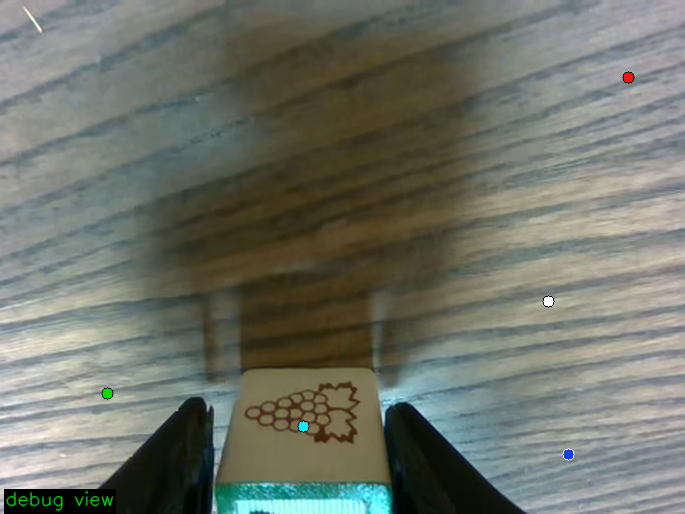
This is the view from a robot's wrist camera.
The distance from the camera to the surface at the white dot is 3.9 inches.
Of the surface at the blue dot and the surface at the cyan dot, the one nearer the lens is the surface at the cyan dot.
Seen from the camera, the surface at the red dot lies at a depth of 3.2 inches.
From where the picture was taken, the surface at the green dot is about 4.1 inches away.
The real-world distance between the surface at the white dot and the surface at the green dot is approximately 3.9 inches.
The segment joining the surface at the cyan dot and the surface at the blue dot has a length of 2.8 inches.
